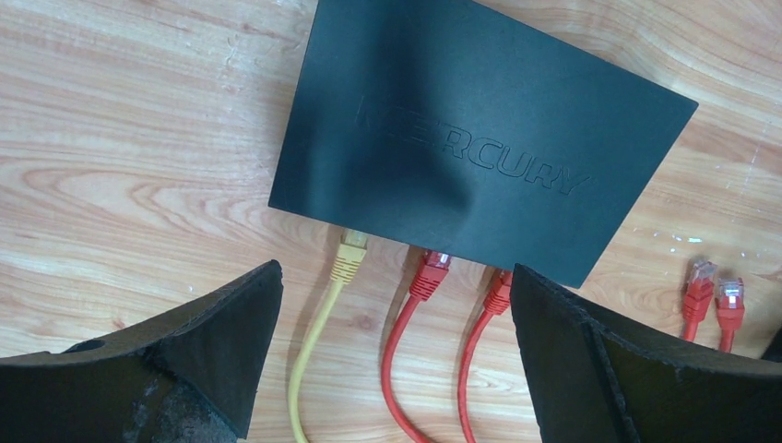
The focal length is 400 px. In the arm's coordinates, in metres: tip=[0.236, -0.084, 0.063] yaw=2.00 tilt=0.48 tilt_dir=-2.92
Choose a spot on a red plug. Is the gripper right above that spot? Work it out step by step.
Red plug: at (731, 286)
Where the gripper would land: (387, 236)
Offset right in the picture ≈ 0.206 m
Offset up in the picture ≈ -0.049 m
Picture right, in the arm's axes = (cos(yaw), sin(yaw)) = (cos(2.00), sin(2.00)) = (-0.416, 0.909)
Picture up, in the arm's axes = (-sin(yaw), cos(yaw)) = (-0.909, -0.416)
Move = offset right × picture right + offset up × picture up = 0.206 × (-0.416, 0.909) + (-0.049) × (-0.909, -0.416) = (-0.041, 0.208) m
Goal = tip + move = (0.236, -0.084) + (-0.041, 0.208) = (0.195, 0.124) m
Distance to move = √((-0.041)² + 0.208²) = 0.212 m
Lined up (within 0.02 m)? 0.212 ≥ 0.02, so no
